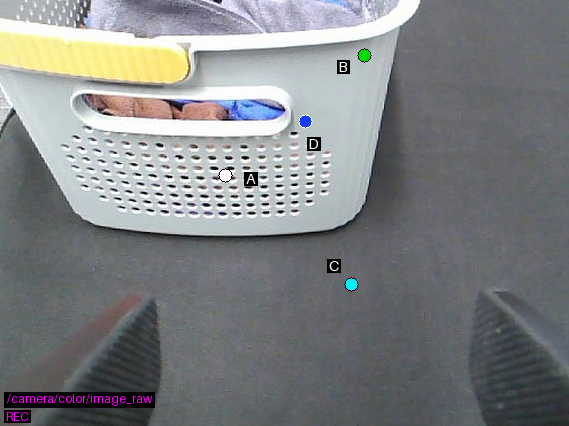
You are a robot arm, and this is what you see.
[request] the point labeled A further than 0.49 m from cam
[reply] no
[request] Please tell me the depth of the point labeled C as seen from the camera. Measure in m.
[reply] 0.408 m
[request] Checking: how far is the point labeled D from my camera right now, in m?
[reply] 0.325 m
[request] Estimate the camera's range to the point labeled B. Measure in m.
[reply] 0.291 m
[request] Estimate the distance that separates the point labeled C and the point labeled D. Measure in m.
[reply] 0.138 m
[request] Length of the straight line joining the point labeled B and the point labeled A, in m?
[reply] 0.122 m
